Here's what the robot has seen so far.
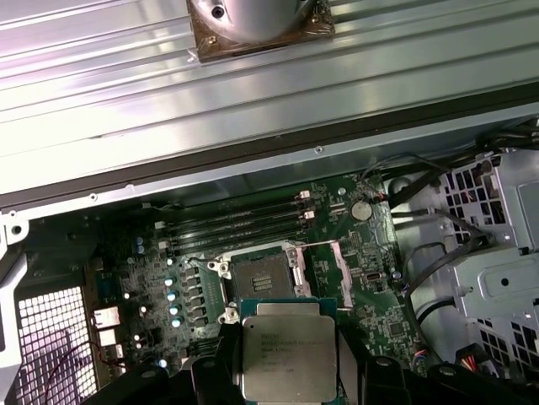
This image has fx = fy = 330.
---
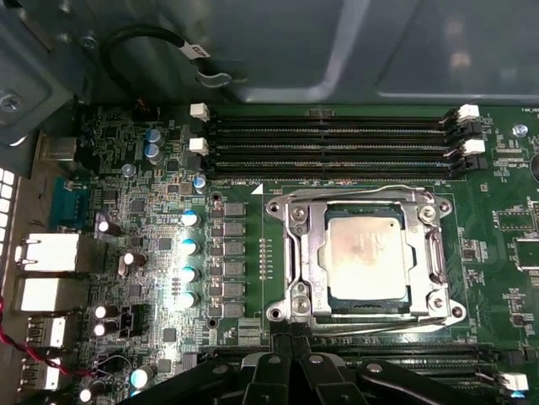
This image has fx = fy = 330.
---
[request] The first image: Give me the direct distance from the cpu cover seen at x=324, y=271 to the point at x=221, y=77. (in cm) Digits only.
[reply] 24.7
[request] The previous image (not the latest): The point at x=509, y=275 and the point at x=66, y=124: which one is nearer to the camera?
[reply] point at x=509, y=275
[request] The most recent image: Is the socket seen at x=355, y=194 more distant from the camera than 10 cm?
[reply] yep
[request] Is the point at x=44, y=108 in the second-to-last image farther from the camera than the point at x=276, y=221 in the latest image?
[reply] yep
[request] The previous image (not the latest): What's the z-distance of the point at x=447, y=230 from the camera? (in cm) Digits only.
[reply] 34.9
